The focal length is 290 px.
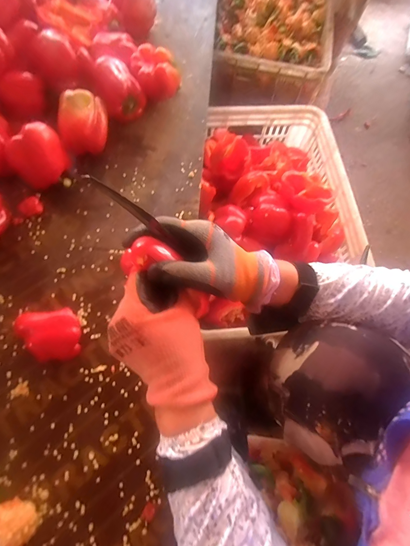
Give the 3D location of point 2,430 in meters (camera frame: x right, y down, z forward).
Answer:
(-0.244, 0.190, 0.346)

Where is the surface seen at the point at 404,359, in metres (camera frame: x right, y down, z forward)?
(0.195, 0.085, 0.280)

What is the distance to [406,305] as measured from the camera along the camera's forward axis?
30.2 cm

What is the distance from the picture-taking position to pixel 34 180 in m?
0.443

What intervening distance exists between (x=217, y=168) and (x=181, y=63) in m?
0.236

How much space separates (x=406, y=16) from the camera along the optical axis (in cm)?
122.4

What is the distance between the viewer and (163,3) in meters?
0.670

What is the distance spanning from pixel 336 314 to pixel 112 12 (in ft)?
2.192

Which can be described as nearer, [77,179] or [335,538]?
[335,538]

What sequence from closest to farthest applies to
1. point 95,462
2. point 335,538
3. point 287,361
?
point 287,361, point 95,462, point 335,538

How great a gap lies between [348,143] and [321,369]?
0.990 m

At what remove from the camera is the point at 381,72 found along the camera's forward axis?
1.121 metres

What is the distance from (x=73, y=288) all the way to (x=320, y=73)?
775 millimetres

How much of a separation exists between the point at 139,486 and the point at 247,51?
3.159 ft

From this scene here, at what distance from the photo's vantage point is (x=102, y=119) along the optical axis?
48.0 cm

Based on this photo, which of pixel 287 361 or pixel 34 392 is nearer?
pixel 287 361

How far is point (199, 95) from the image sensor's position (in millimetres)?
576

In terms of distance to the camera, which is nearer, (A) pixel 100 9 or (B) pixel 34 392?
(B) pixel 34 392

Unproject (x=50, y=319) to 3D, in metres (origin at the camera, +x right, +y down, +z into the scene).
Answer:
(-0.195, 0.059, 0.365)

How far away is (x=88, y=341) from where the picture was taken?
0.392 m

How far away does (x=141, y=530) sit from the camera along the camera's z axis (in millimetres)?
319

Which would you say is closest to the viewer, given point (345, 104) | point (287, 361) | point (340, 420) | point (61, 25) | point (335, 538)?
point (340, 420)

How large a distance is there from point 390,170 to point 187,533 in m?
1.142
